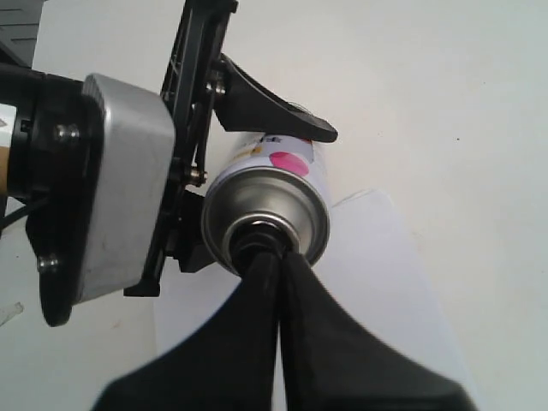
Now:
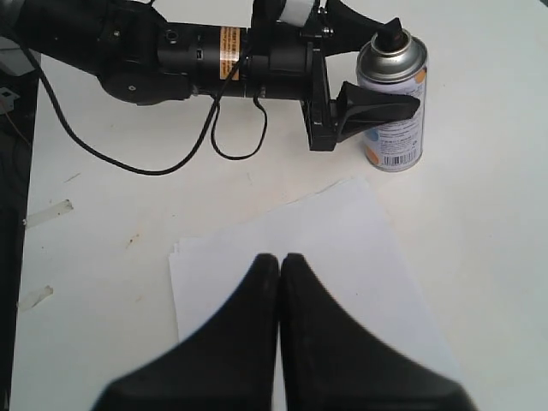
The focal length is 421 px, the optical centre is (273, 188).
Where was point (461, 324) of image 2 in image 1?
[503, 384]
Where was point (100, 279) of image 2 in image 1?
hidden
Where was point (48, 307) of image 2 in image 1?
[16, 328]
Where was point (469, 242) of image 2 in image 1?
[515, 279]
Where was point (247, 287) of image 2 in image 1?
on the gripper
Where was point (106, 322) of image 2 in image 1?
[78, 350]
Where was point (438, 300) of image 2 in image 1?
[475, 352]
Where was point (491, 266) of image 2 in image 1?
[542, 311]
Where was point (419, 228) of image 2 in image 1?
[452, 257]
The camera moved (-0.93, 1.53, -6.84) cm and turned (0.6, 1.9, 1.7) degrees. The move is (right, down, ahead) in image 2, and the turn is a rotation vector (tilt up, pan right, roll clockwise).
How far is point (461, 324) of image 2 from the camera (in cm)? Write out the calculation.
Same point in image 1: (503, 384)
Lens distortion: small
With the camera's turn undone = (503, 384) rotated by (-0.6, -1.9, -1.7) degrees = (492, 379)
Shift in y = 379 - 324 = 55 px
Pixels from centre = 379 - 188 = 191 px
Depth = (focal length * move down - pixels from centre * move ahead) / shift = (421 * 1.53 - 191 * (-6.84)) / 55 = (644.13 - (-1306.44)) / 55 = 1950.57 / 55 = 35.5 cm
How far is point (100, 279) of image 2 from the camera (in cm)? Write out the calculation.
Same point in image 1: hidden, so can't triangulate
Depth ~ 46.9 cm
